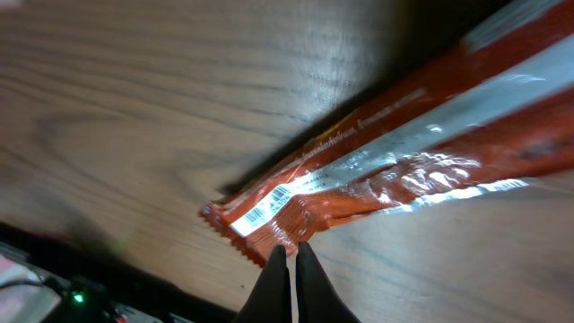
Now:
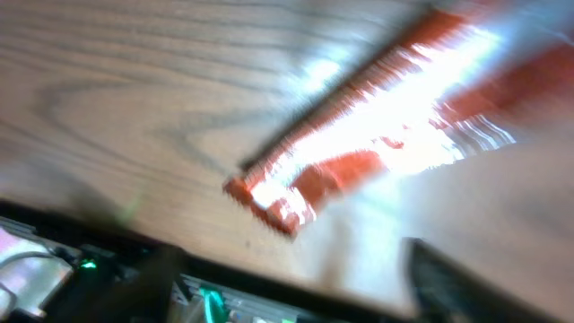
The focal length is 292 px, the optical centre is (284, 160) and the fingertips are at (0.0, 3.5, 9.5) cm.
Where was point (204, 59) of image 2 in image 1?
[196, 97]
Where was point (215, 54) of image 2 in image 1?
[208, 92]
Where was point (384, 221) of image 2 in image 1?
[387, 273]
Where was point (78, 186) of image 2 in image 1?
[74, 215]
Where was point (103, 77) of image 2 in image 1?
[98, 111]
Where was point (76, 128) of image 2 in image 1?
[72, 159]
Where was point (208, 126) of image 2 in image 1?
[201, 165]
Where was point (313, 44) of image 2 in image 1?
[307, 86]
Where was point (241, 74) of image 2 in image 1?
[234, 115]
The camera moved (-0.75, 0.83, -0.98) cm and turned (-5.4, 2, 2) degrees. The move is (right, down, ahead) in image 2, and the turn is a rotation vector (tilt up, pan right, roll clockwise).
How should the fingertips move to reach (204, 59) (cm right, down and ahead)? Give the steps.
Match in image 1: (196, 97)
Lens distortion: small
With the camera's turn undone = (196, 97) rotated by (5.4, -2, -2) degrees = (180, 70)
Disparity in x = 180 - 204 = -24 px
Pixels from centre = 180 - 284 = -104 px
Depth = (focal length · move right - pixels from centre · move ahead) / disparity = (292 · (-0.75) - (-104) · (-0.98)) / (-24) = (-219 - 101.92) / (-24) = -320.92 / (-24) = 13.4 cm
Right of the camera = (x - centre x) · depth / focal length = (204 - 284) · 13.4 / 292 = -3.7 cm
Down from the camera = (y - centre y) · depth / focal length = (59 - 160) · 13.4 / 292 = -4.6 cm
Offset = (right, down, depth) - fingertips = (-3.7, -4.6, 13.4) - (0.0, 3.5, 9.5) = (-3.7, -8.1, 3.9) cm
Between the fingers? no
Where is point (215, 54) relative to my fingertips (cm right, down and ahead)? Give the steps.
Match in image 1: (208, 92)
Lens distortion: small
With the camera's turn undone = (208, 92) rotated by (5.4, -2, -2) degrees = (192, 64)
Disparity in x = 192 - 215 = -23 px
Pixels from centre = 192 - 284 = -92 px
Depth = (focal length · move right - pixels from centre · move ahead) / disparity = (292 · (-0.75) - (-92) · (-0.98)) / (-23) = (-219 - 90.16) / (-23) = -309.16 / (-23) = 13.4 cm
Right of the camera = (x - centre x) · depth / focal length = (215 - 284) · 13.4 / 292 = -3.2 cm
Down from the camera = (y - centre y) · depth / focal length = (54 - 160) · 13.4 / 292 = -4.9 cm
Offset = (right, down, depth) - fingertips = (-3.2, -4.9, 13.4) - (0.0, 3.5, 9.5) = (-3.2, -8.4, 3.9) cm
Between the fingers? no
